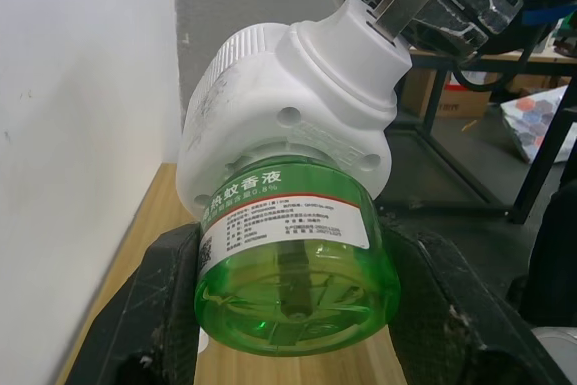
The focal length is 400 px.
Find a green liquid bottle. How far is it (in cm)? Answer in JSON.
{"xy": [324, 295], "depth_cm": 7.0}
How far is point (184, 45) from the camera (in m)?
0.629
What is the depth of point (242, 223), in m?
0.074
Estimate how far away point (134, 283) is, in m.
0.068
